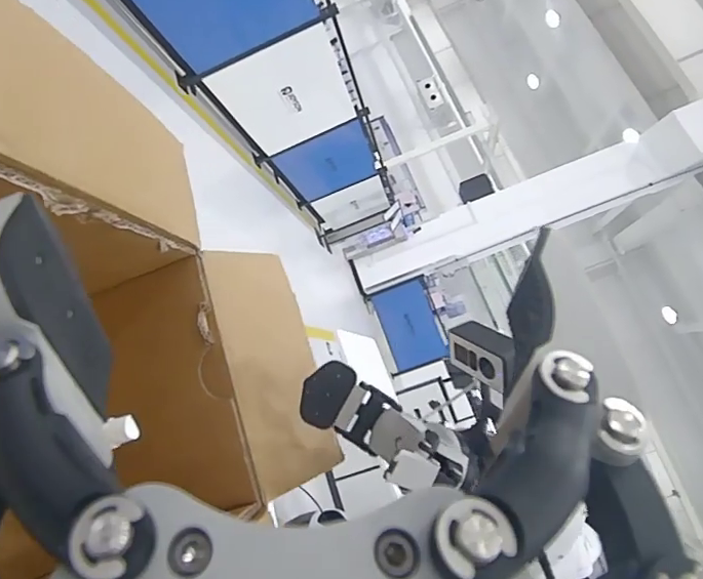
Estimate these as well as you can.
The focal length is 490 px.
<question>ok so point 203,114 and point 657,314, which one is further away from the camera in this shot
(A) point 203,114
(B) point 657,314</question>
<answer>(B) point 657,314</answer>
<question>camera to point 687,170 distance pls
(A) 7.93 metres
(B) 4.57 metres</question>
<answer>(B) 4.57 metres</answer>
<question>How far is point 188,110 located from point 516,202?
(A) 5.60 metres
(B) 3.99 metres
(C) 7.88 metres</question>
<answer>(B) 3.99 metres</answer>
